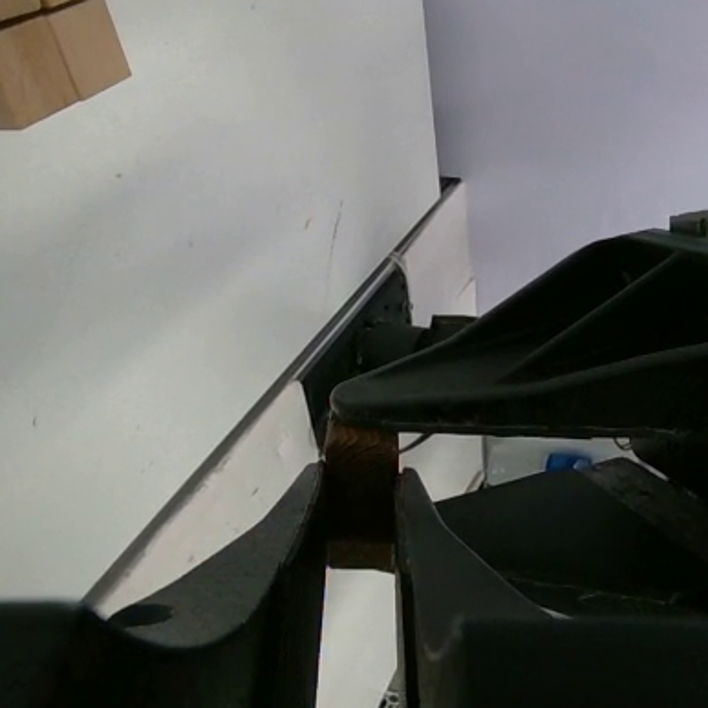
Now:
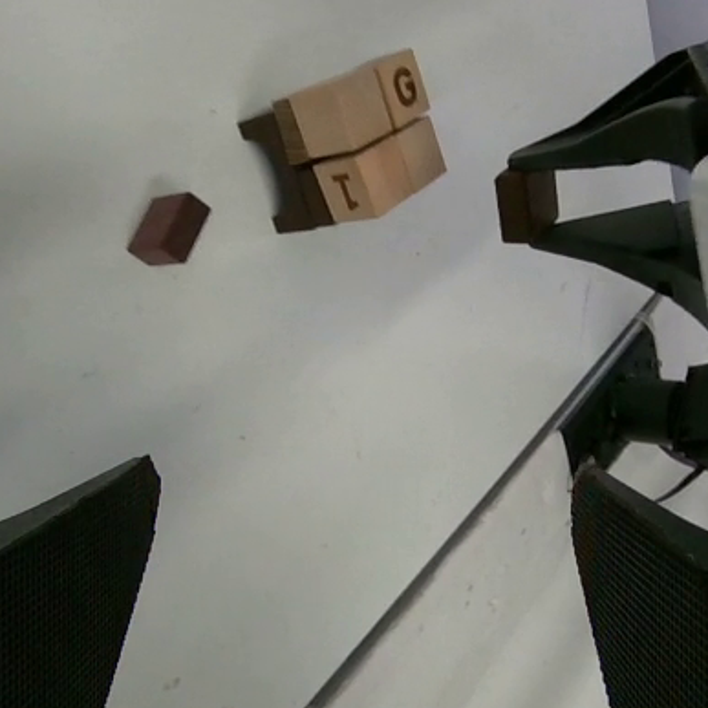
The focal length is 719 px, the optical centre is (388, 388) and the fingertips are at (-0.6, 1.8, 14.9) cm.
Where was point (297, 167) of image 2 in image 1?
out of view
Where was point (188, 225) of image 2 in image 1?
out of view
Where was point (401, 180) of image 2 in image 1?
[59, 81]
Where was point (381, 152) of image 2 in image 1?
[22, 38]
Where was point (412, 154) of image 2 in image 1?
[76, 47]
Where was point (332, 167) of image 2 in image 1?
out of view
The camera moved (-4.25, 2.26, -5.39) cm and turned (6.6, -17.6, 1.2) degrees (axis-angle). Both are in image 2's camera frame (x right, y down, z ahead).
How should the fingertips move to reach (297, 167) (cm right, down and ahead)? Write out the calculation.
Match in image 1: out of view, so can't triangulate
Estimated depth: about 34.8 cm
Right of the camera = (x - centre x) * depth / focal length = (297 - 388) * 34.8 / 719 = -4.4 cm
Down from the camera = (y - centre y) * depth / focal length = (167 - 388) * 34.8 / 719 = -10.7 cm
From the fingertips = (right, down, depth) - fingertips = (-4.4, -10.7, 34.8) - (-0.6, 1.8, 14.9) = (-3.8, -12.5, 19.9) cm
Between the fingers? no
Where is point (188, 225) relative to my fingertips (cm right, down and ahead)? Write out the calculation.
Match in image 1: out of view, so can't triangulate
Estimated depth: about 31.0 cm
Right of the camera = (x - centre x) * depth / focal length = (188 - 388) * 31.0 / 719 = -8.6 cm
Down from the camera = (y - centre y) * depth / focal length = (225 - 388) * 31.0 / 719 = -7.0 cm
From the fingertips = (right, down, depth) - fingertips = (-8.6, -7.0, 31.0) - (-0.6, 1.8, 14.9) = (-8.0, -8.8, 16.1) cm
Between the fingers? no
